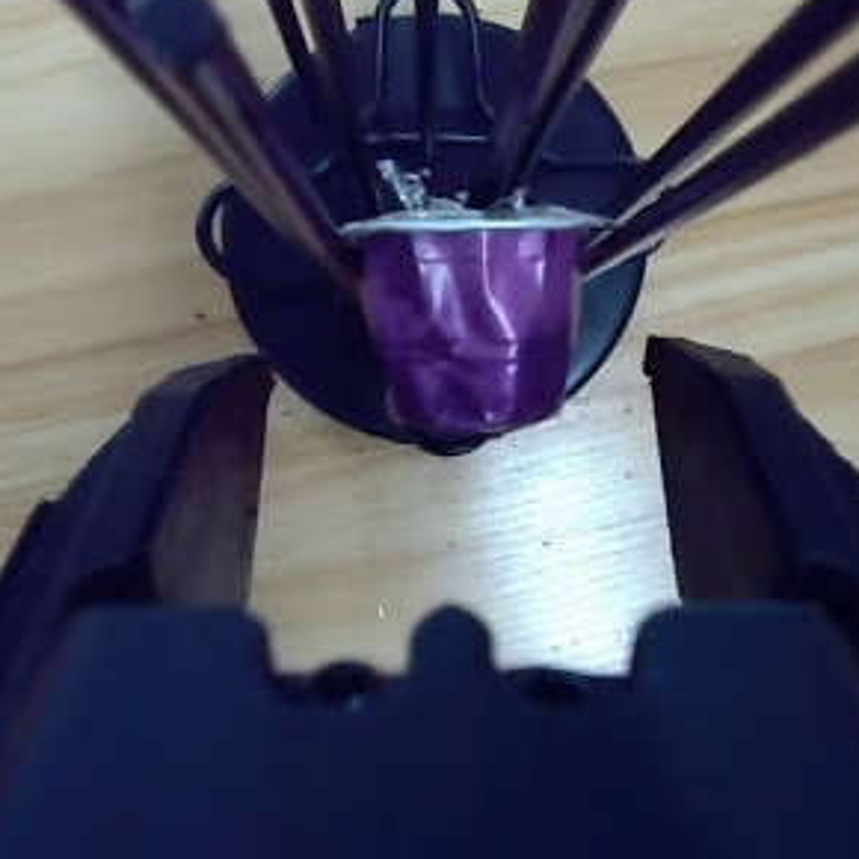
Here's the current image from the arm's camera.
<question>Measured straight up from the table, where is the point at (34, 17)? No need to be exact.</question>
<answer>0.00 meters</answer>
